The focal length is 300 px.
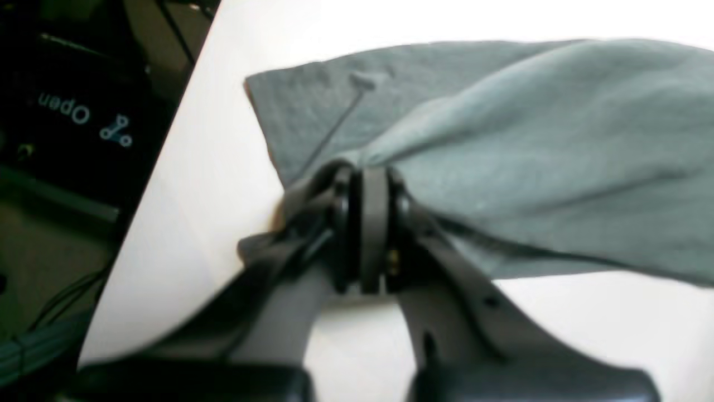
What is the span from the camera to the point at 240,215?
0.839 feet

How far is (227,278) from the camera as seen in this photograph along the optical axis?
0.826 feet

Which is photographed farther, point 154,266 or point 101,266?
point 101,266

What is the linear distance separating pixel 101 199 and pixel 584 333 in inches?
33.51

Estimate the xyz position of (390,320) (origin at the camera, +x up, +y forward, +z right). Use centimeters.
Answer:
(-9.9, 25.8, 2.4)

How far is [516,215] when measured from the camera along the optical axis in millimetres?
245

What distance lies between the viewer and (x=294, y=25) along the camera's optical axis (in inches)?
10.62

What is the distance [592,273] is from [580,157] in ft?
0.329

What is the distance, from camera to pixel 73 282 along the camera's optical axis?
36.55 inches

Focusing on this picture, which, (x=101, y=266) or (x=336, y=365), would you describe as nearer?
(x=336, y=365)

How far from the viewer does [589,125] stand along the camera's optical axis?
0.254 meters

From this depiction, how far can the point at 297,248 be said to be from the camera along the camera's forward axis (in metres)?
0.079

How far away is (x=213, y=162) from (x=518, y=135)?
257 mm

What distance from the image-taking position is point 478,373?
40mm

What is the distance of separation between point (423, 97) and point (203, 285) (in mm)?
246

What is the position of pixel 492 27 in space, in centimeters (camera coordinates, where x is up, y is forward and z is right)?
(16.5, 28.1, 12.0)

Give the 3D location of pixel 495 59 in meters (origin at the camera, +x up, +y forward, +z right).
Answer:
(0.128, 0.268, 0.117)

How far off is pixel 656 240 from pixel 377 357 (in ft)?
0.849

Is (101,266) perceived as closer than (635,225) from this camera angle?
No

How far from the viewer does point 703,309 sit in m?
0.270

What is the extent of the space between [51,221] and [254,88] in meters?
1.133
